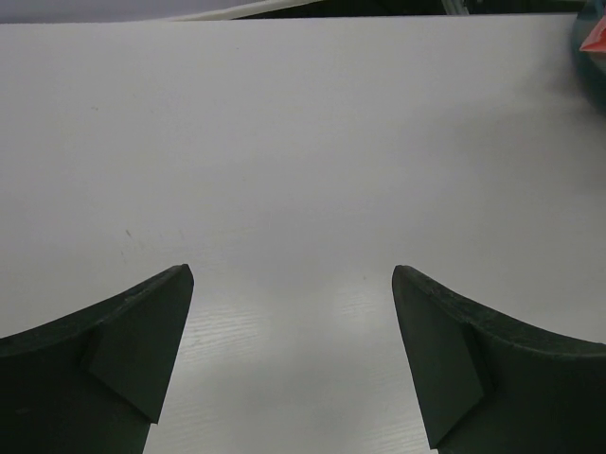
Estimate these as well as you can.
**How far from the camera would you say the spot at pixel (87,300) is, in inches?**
14.3

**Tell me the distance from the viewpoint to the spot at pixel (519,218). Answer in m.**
0.478

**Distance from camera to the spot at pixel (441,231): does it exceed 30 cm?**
yes

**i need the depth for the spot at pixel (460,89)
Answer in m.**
0.530

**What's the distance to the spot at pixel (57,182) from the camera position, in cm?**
39.5

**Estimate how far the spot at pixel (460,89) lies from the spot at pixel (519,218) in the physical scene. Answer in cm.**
20.2

